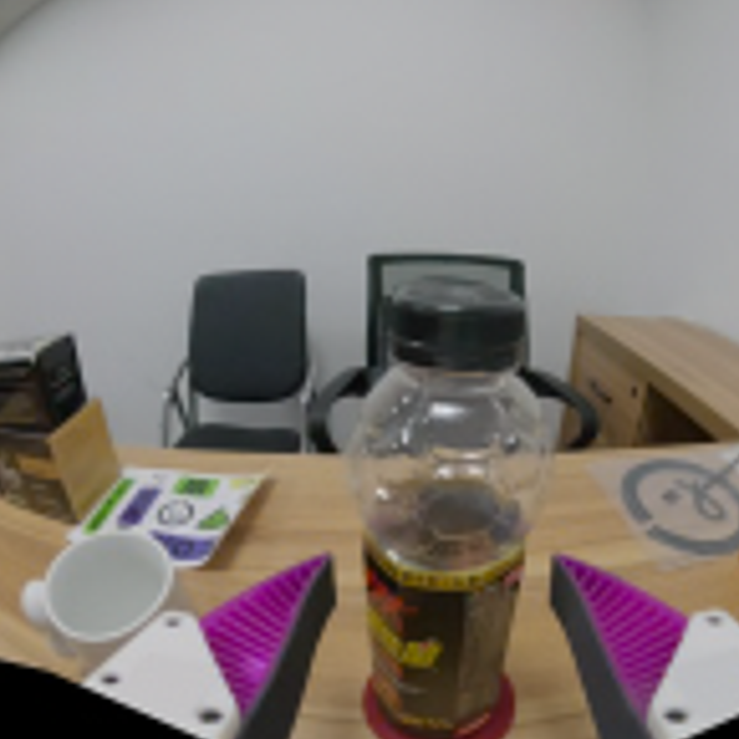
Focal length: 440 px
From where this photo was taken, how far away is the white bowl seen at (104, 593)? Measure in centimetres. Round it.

roughly 21 cm

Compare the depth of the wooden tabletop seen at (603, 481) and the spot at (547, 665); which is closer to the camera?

the spot at (547, 665)

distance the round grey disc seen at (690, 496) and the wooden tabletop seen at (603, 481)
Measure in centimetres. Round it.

roughly 10 cm

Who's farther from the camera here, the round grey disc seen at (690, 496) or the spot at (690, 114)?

the spot at (690, 114)

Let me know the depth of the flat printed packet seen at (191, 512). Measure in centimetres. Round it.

roughly 39 cm

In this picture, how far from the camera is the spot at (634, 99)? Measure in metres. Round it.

roughly 1.20 m

